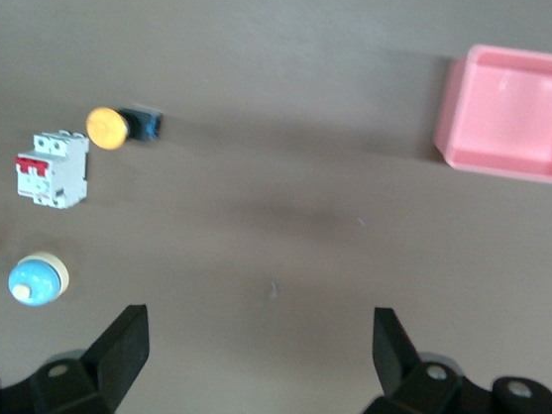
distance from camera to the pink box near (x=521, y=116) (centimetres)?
Roughly 40.9 cm
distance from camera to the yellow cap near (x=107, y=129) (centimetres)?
Roughly 35.9 cm
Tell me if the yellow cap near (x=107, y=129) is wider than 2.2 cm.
Yes
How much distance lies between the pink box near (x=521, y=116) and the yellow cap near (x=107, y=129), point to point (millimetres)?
Roughly 424 mm
